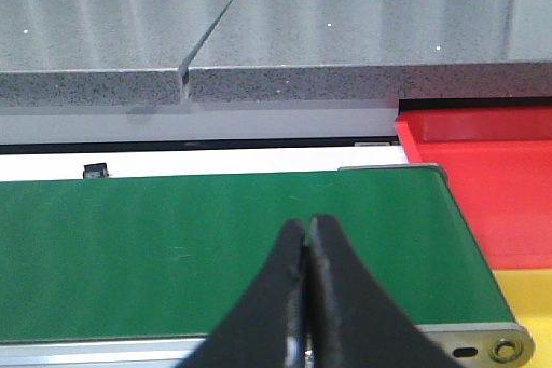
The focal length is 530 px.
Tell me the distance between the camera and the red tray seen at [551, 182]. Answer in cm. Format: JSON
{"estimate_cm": 49.1}
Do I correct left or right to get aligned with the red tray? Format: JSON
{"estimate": "right"}
